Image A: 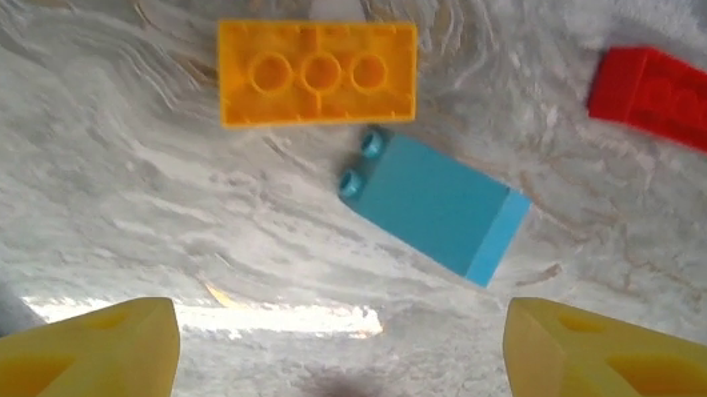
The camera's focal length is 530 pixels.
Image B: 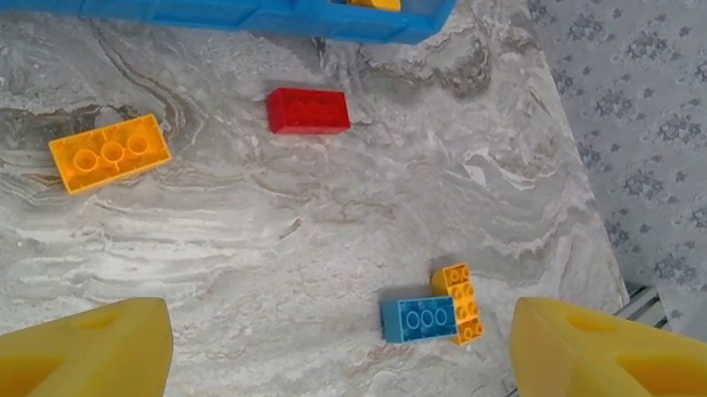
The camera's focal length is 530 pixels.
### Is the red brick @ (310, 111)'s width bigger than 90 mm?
No.

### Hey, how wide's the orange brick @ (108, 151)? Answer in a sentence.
A gripper closing on the orange brick @ (108, 151) needs an opening of about 32 mm.

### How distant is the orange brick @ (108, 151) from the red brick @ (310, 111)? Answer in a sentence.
The straight-line distance between the red brick @ (310, 111) and the orange brick @ (108, 151) is 155 mm.

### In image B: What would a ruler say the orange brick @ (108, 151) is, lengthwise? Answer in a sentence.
The length of the orange brick @ (108, 151) is about 63 mm.

